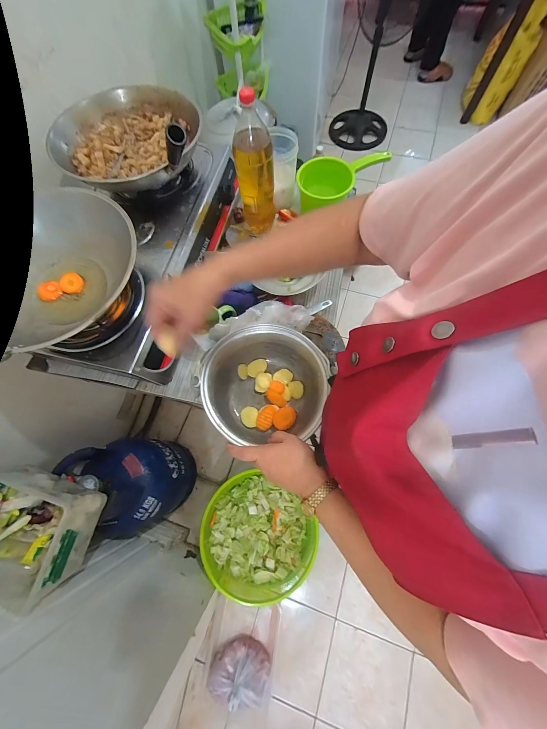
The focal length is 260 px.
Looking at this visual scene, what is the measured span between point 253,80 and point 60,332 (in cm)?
152.3

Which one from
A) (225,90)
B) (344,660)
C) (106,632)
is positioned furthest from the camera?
(225,90)

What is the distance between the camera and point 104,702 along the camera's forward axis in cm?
48.8

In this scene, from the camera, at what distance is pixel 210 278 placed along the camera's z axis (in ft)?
1.029

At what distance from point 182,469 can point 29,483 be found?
486 mm

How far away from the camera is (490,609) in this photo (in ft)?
0.536

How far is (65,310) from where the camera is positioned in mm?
554

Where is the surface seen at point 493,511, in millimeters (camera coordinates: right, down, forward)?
(131, 88, 157)

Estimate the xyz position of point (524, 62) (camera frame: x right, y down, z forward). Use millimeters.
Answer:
(1498, -1804, 1569)

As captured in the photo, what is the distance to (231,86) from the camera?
1236 mm

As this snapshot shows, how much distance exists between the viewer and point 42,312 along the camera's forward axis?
0.545m

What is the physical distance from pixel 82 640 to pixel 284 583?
2.024ft

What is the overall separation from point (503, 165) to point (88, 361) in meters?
0.666

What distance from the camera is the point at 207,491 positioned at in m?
1.196

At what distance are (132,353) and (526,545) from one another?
0.637 m

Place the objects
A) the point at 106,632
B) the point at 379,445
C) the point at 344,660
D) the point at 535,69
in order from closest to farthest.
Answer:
the point at 379,445
the point at 106,632
the point at 344,660
the point at 535,69

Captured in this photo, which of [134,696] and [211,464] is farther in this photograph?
[211,464]

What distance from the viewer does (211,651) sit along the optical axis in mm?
982

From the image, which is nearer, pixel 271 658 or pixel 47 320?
pixel 47 320

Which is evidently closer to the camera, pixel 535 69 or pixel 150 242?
pixel 150 242

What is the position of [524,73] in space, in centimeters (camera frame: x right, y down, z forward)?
(149.6, -173.8, 156.7)

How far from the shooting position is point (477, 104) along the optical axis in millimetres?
1710

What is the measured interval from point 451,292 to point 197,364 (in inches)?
21.62
